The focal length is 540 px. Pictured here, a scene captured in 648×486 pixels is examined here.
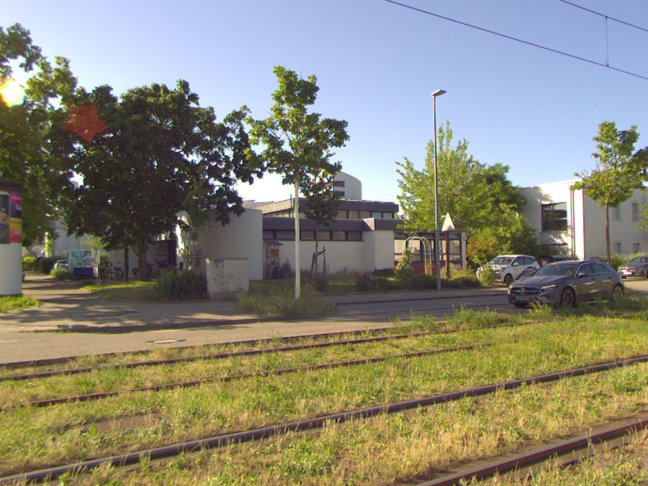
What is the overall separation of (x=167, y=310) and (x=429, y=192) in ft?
48.0

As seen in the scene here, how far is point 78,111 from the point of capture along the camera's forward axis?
22.4m

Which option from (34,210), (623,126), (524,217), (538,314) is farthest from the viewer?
(524,217)

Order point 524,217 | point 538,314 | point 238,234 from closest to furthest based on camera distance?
point 538,314
point 238,234
point 524,217

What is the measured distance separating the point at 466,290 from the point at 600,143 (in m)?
9.35

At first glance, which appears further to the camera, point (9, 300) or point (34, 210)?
point (34, 210)

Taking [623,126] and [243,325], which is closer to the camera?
[243,325]

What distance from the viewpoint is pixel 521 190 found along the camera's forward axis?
4969 cm

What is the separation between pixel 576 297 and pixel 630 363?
7202 mm

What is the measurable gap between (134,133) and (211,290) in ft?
24.7

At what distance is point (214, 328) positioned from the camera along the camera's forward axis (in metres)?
12.2

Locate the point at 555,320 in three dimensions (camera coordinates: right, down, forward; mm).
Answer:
(4754, 1546, 11296)

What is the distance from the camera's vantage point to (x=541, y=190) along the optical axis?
47942 mm

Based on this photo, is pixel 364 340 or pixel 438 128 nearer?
pixel 364 340

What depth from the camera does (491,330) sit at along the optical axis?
987cm

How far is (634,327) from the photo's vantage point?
963 centimetres

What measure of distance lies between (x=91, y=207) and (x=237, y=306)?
9.94 meters

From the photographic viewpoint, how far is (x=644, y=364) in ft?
22.2

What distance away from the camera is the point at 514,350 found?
7.61 metres

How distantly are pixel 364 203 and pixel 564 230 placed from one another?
1686 cm

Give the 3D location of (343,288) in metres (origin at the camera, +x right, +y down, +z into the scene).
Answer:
(0.76, 1.70, 21.11)

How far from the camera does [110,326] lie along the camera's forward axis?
12.8 meters

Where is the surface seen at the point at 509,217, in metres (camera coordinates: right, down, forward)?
(14.36, -1.93, 42.46)
